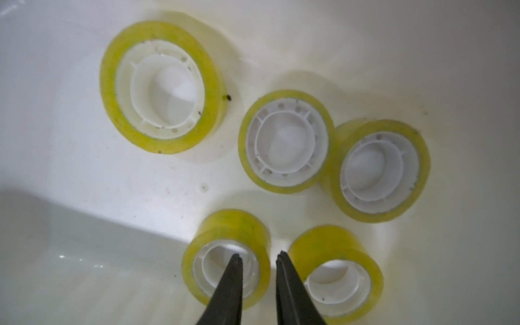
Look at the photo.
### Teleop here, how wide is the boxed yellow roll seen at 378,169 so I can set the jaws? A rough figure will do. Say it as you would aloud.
five centimetres

